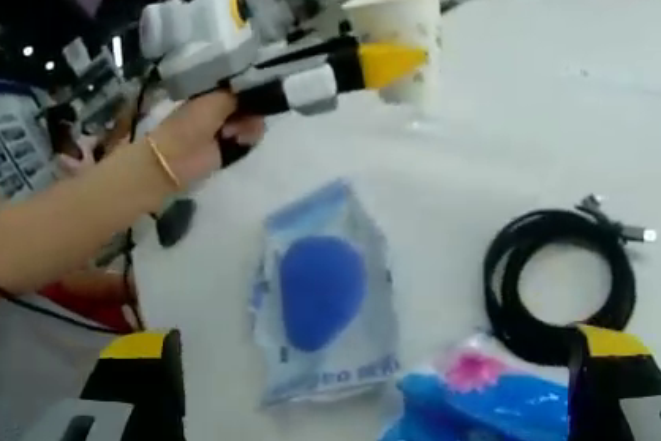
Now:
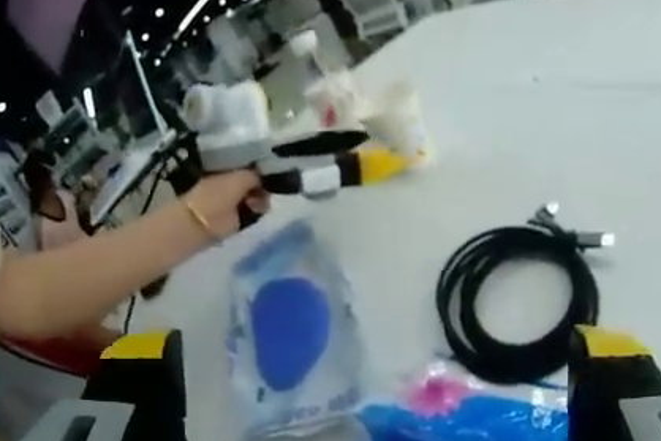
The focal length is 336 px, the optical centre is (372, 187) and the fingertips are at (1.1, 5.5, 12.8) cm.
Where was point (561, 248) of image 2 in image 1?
[605, 238]
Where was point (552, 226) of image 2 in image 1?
[598, 215]
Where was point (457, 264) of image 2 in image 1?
[503, 241]
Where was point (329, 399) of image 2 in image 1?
[360, 365]
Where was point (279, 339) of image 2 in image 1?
[308, 297]
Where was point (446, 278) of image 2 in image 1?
[491, 254]
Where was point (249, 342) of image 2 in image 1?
[275, 298]
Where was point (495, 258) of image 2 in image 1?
[540, 240]
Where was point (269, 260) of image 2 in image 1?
[304, 216]
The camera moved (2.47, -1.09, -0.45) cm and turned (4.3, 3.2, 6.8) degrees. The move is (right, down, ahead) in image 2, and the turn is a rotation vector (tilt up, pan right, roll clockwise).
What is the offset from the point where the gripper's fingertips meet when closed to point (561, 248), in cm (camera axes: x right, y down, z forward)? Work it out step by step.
Same point in image 1: (605, 238)
Lens distortion: too large to triangulate
Estimated depth ≈ 19.6 cm
Right of the camera ≈ 12.6 cm
Down from the camera ≈ 4.1 cm
From the fingertips = (right, down, depth) - fingertips = (12.6, 4.1, 19.6) - (1.1, 5.5, 12.8) = (11.5, -1.4, 6.8) cm
Would the fingertips close on that exact spot? no
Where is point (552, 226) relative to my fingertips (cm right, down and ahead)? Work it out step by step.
Same point in image 1: (598, 215)
Lens distortion: too large to triangulate
Estimated depth ≈ 20.7 cm
Right of the camera ≈ 12.4 cm
Down from the camera ≈ 2.7 cm
From the fingertips = (right, down, depth) - fingertips = (12.4, 2.7, 20.7) - (1.1, 5.5, 12.8) = (11.3, -2.8, 7.9) cm
Would the fingertips close on that exact spot? no
